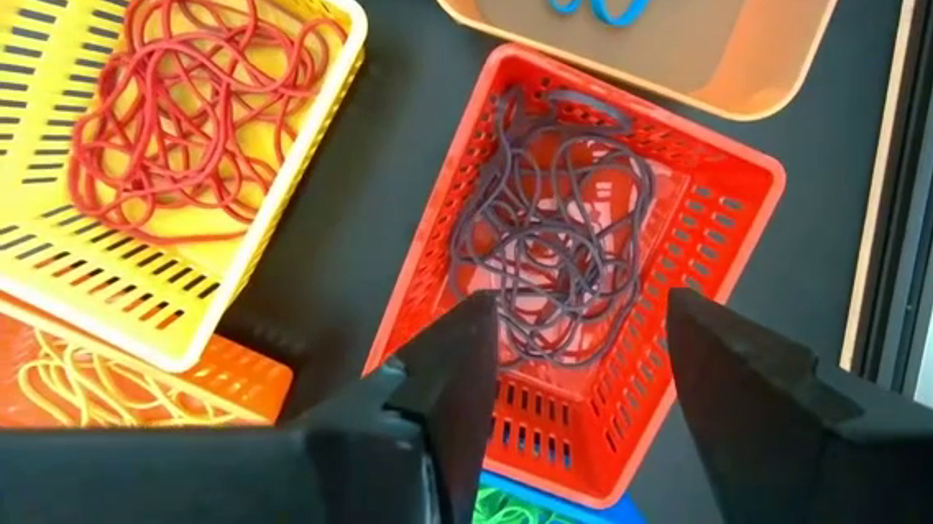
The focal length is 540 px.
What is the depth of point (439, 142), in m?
0.242
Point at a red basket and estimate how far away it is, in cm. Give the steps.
Pixel: (721, 229)
Edge pixels: (490, 445), (645, 101)
Span in pixels = √((645 - 490)² + (445 - 101)²) = 377 px
True span ≈ 14.9 cm
Depth = focal length · true span / span in pixels = 540 · 14.9 / 377 = 21.3 cm
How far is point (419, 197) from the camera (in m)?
0.247
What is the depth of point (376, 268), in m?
0.254
